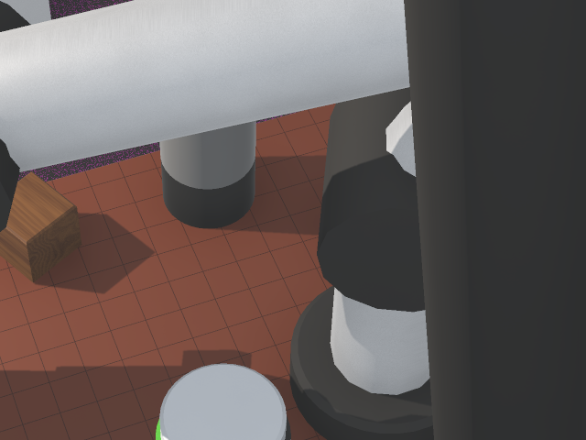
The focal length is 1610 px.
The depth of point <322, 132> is 108cm.
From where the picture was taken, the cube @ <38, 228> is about 98cm away.
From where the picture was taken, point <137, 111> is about 71cm away.
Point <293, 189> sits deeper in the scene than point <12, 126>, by 34cm.
